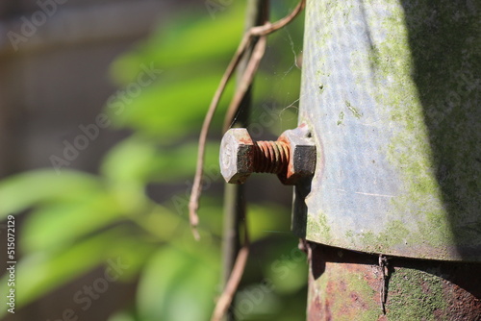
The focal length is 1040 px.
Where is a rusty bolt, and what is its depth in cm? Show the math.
Position in the image: (266, 156)
Opposite edges: (220, 157), (315, 155)
Size in the image = sqrt((315 - 220)^2 + (157 - 155)^2) = 95 px
True size ≈ 2.9 cm
Depth = focal length * true size / size in the image = 1040 * 2.9 / 95 = 31.7 cm
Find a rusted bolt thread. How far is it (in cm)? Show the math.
Position in the image: (270, 157)
Opposite edges: (254, 160), (288, 154)
Size in the image = sqrt((288 - 254)^2 + (160 - 154)^2) = 35 px
True size ≈ 1.1 cm
Depth = focal length * true size / size in the image = 1040 * 1.1 / 35 = 32.7 cm
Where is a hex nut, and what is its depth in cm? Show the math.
Position in the image: (298, 155)
Opposite edges: (294, 184), (302, 124)
Size in the image = sqrt((302 - 294)^2 + (184 - 124)^2) = 61 px
True size ≈ 1.9 cm
Depth = focal length * true size / size in the image = 1040 * 1.9 / 61 = 32.4 cm
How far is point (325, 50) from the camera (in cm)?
31.9
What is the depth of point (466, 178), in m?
0.29
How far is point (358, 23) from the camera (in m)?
0.31
